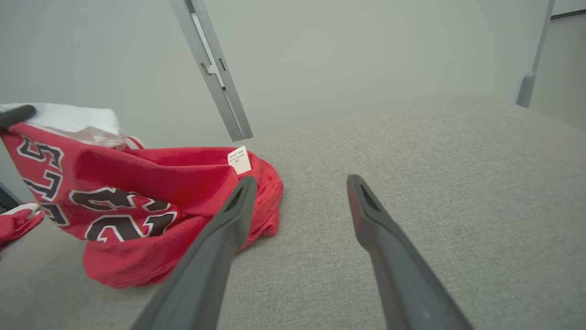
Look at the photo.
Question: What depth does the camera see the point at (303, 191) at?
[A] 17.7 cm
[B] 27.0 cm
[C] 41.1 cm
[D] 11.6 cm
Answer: [B]

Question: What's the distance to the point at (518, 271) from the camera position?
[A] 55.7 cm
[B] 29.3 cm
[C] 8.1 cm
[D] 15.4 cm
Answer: [D]

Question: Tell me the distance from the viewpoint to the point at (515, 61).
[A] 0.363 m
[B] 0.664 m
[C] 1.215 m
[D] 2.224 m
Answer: [B]

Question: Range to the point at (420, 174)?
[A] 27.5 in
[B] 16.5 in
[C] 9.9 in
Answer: [C]

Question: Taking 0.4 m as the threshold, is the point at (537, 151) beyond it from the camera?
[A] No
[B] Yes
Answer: [A]

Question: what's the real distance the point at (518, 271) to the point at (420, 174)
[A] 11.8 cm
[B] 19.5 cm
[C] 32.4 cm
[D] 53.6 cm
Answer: [A]

